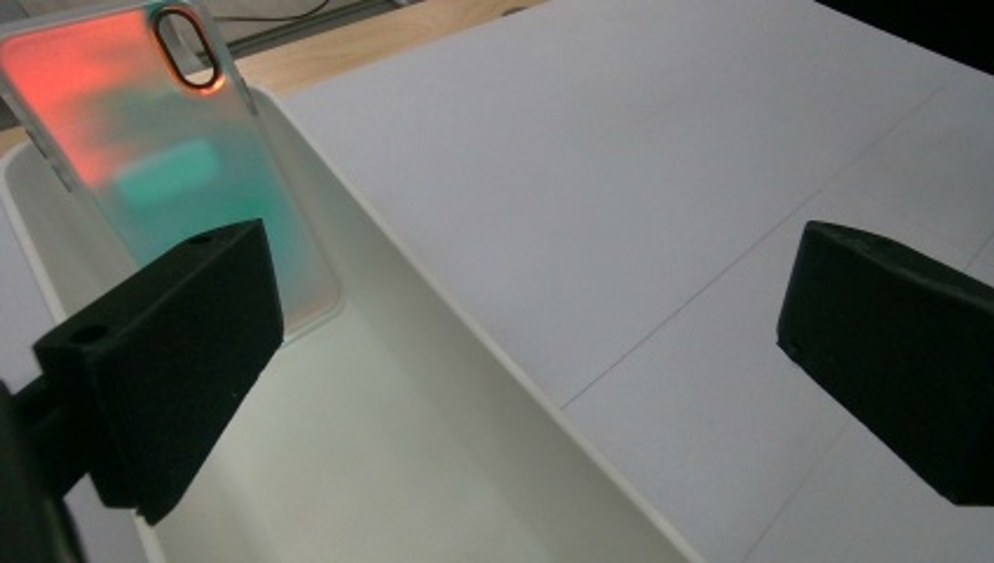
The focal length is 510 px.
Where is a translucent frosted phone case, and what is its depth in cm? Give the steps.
Location: (146, 134)
Opposite edges: (100, 205), (257, 121)
Span in the image = √((257 - 100)² + (205 - 121)²) = 178 px
Actual span ≈ 6.9 cm
Depth = focal length · actual span / span in the image = 510 · 6.9 / 178 = 19.8 cm
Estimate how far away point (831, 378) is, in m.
0.08
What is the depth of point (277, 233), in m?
0.24
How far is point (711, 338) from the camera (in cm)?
26.6
